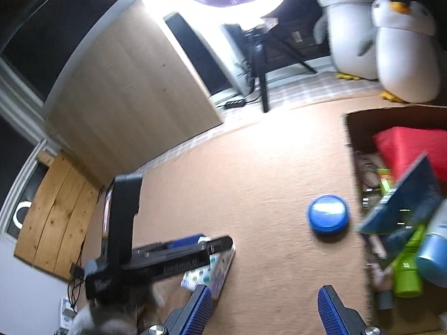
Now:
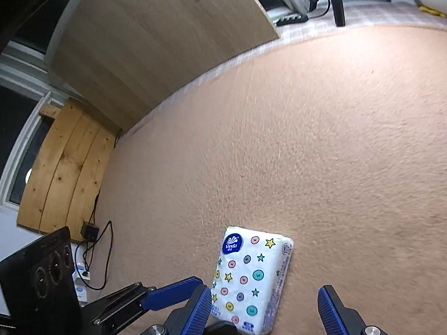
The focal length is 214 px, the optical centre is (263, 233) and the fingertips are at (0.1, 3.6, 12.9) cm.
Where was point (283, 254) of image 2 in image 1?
[215, 279]
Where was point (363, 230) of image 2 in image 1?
[245, 267]
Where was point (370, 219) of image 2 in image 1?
[249, 260]
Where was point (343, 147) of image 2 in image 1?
[240, 218]
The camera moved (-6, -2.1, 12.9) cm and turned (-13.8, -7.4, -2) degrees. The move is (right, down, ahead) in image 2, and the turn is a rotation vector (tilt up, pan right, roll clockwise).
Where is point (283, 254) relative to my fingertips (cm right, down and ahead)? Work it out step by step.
Match in image 1: (215, 279)
Lens distortion: too large to triangulate
Depth by eye ≈ 15.0 cm
Right of the camera = (x - centre x) · depth / focal length = (283 - 263) · 15.0 / 214 = 1.4 cm
Down from the camera = (y - centre y) · depth / focal length = (254 - 233) · 15.0 / 214 = 1.5 cm
From the fingertips = (right, down, depth) - fingertips = (1.4, 1.5, 15.0) - (0.1, 3.6, 12.9) = (1.3, -2.1, 2.1) cm
Between the fingers? no
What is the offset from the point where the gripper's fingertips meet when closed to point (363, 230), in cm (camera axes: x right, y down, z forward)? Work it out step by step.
Match in image 1: (245, 267)
Lens distortion: too large to triangulate
Depth by eye ≈ 14.3 cm
Right of the camera ≈ 7.3 cm
Down from the camera ≈ -0.2 cm
From the fingertips = (right, down, depth) - fingertips = (7.3, -0.2, 14.3) - (0.1, 3.6, 12.9) = (7.2, -3.8, 1.4) cm
Between the fingers? no
